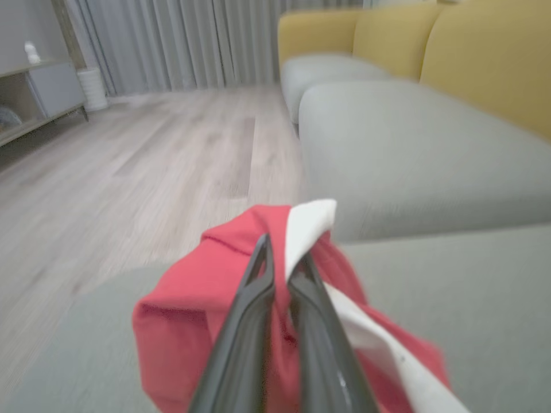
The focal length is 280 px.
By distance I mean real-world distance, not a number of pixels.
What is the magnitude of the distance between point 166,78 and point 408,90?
291.0 cm

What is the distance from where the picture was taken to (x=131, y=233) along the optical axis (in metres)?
1.04

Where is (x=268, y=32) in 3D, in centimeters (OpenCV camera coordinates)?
(-6.8, -185.1, 304.5)

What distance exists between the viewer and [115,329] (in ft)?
0.96

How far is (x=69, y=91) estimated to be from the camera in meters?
2.19

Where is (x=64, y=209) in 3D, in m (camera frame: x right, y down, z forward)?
(-0.922, 0.014, 1.222)

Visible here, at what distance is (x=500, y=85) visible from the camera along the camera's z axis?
2.893 feet

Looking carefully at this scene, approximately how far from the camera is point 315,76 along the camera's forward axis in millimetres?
1550

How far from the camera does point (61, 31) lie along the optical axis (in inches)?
95.65

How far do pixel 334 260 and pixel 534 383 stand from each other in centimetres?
21.5

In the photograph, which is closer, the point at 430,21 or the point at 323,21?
the point at 430,21

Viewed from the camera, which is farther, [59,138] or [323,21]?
[323,21]

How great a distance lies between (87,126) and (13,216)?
1337 mm

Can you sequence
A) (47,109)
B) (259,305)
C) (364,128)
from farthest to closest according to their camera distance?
1. (47,109)
2. (364,128)
3. (259,305)

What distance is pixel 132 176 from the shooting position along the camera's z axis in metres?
1.44

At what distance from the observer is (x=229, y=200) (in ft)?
3.90

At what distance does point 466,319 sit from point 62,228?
1332 mm

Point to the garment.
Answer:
[182,327]
